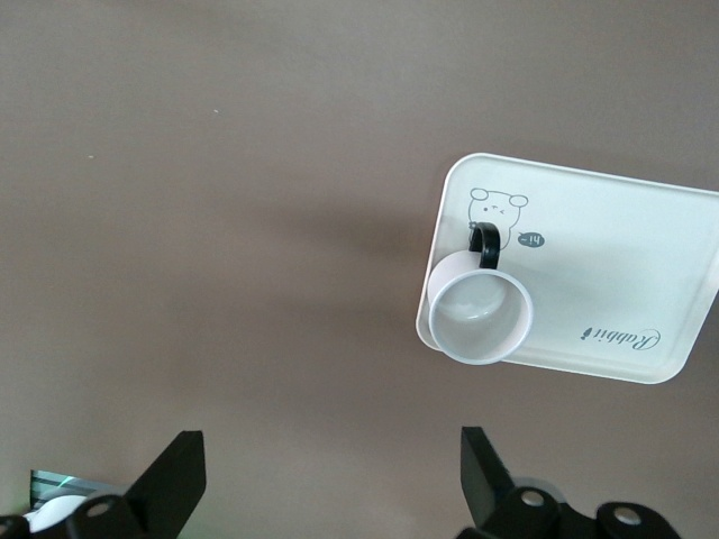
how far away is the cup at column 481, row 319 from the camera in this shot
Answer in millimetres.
Estimated at 482 millimetres.
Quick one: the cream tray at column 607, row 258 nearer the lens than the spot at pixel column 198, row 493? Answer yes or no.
No.
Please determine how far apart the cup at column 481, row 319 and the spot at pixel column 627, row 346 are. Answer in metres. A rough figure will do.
I get 0.17 metres.
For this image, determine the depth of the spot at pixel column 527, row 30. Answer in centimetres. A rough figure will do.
Depth: 40 centimetres.
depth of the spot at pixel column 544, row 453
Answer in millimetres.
It's roughly 542 millimetres from the lens.
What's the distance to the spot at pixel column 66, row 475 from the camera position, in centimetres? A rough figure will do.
Somewhere near 60 centimetres.
